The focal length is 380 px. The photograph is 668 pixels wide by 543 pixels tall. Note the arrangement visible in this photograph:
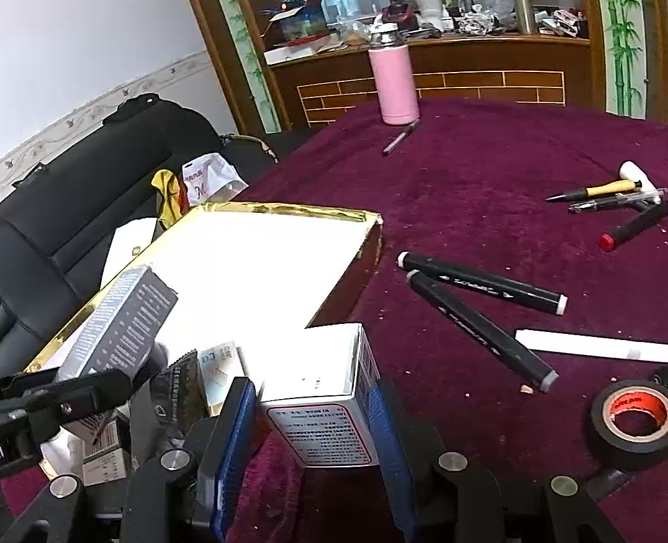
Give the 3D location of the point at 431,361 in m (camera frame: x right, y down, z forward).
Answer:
(0.067, 0.061, 0.249)

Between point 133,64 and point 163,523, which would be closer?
point 163,523

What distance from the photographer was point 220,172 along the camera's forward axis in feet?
3.94

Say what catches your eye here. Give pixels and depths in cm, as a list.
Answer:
- small white box (317,396): 11.0 cm
- tablecloth (470,159): 47.1 cm

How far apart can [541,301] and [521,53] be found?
3.507 feet

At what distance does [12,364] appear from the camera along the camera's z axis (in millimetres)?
741

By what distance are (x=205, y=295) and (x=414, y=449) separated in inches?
12.04

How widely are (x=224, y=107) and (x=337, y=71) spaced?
2.371 feet

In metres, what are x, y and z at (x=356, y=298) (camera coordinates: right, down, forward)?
(0.018, 0.022, 0.307)

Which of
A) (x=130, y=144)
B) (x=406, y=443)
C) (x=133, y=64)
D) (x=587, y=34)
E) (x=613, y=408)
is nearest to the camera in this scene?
(x=406, y=443)

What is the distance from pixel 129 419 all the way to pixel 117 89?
1549mm

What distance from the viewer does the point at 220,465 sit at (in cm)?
7.4

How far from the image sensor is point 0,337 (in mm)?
739

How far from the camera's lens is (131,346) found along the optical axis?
6.48 inches

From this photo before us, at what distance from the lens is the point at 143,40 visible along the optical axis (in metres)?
1.28

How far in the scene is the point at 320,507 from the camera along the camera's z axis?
0.18 meters

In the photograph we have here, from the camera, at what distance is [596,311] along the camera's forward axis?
9.46 inches

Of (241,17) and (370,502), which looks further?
(241,17)
